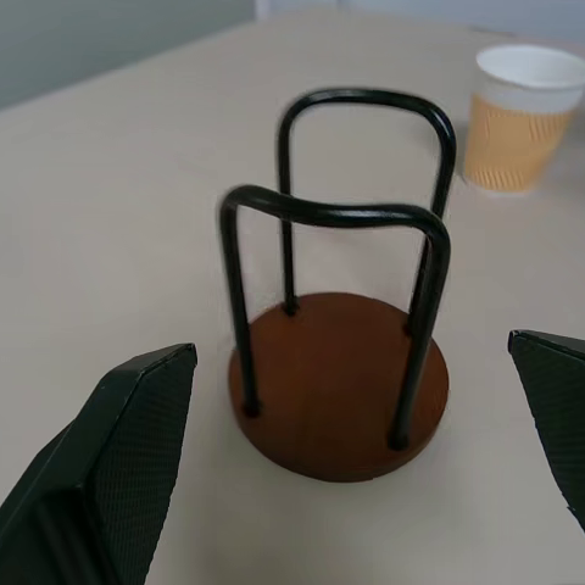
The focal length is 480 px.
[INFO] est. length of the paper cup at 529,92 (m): 0.100
